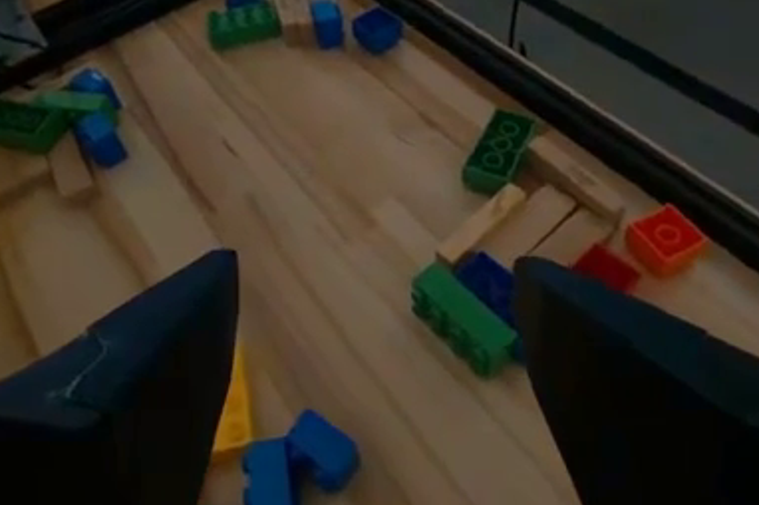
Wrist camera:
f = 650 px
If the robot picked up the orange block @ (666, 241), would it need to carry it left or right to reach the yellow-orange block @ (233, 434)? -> Left
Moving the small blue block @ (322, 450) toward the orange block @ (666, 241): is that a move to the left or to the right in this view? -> Right
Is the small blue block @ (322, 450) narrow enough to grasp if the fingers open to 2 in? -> Yes
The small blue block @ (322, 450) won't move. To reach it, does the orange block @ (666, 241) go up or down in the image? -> Down
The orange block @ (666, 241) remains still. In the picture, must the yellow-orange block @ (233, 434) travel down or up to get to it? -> Up
